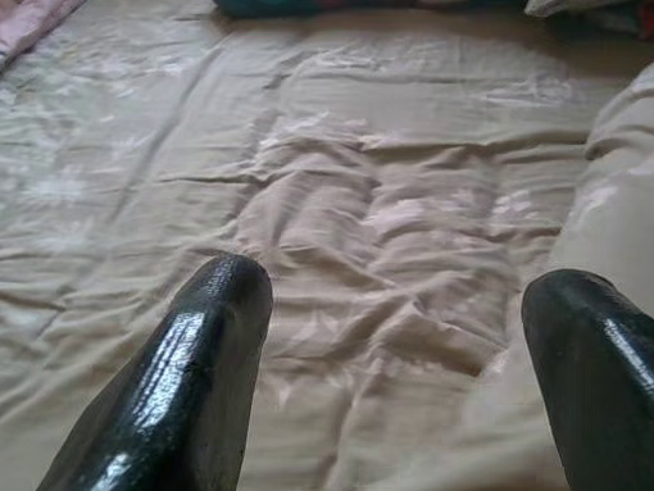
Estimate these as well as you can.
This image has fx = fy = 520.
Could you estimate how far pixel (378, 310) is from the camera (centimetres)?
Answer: Its depth is about 46.6 centimetres.
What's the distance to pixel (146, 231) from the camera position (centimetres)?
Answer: Pixel (146, 231) sits about 59.6 centimetres away.
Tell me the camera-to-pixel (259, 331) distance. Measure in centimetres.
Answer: Approximately 9.9 centimetres.
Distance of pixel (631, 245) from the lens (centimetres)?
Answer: 36.4 centimetres or so.
